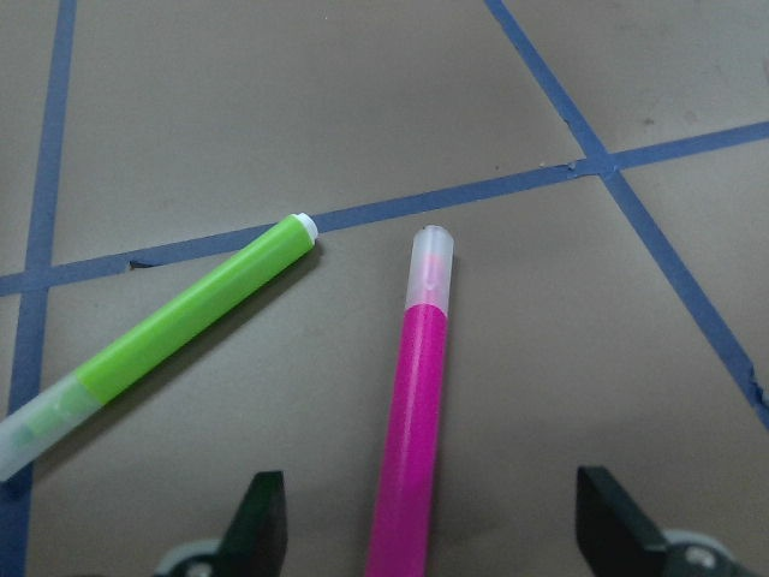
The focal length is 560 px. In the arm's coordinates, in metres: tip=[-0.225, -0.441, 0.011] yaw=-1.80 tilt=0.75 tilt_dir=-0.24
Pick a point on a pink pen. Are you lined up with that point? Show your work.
Pink pen: pixel (401, 513)
Where the gripper would land if lowered straight down: (427, 492)
Offset right in the image ≈ -0.008 m
Offset up in the image ≈ -0.006 m
Image right, in the arm's axes = (cos(yaw), sin(yaw)) = (cos(-1.80), sin(-1.80)) = (-0.227, -0.974)
Image up, in the arm's axes = (-sin(yaw), cos(yaw)) = (0.974, -0.227)
Move = offset right × image right + offset up × image up = -0.008 × (-0.227, -0.974) + (-0.006) × (0.974, -0.227) = (-0.004, 0.009) m
New position = tip + move = (-0.225, -0.441) + (-0.004, 0.009) = (-0.229, -0.432) m
Length of the move = √((-0.004)² + 0.009²) = 0.010 m
Lined up (within 0.02 m)? 0.010 < 0.02, so yes
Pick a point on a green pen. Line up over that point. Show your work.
Green pen: pixel (118, 366)
Where the gripper would land if lowered straight down: (427, 492)
Offset right in the image ≈ -0.099 m
Offset up in the image ≈ 0.042 m
Image right, in the arm's axes = (cos(yaw), sin(yaw)) = (cos(-1.80), sin(-1.80)) = (-0.227, -0.974)
Image up, in the arm's axes = (-sin(yaw), cos(yaw)) = (0.974, -0.227)
Move = offset right × image right + offset up × image up = -0.099 × (-0.227, -0.974) + 0.042 × (0.974, -0.227) = (0.063, 0.087) m
New position = tip + move = (-0.225, -0.441) + (0.063, 0.087) = (-0.162, -0.354) m
Length of the move = √(0.063² + 0.087²) = 0.107 m
Lined up to begin with (within 0.02 m)? 0.107 ≥ 0.02, so no
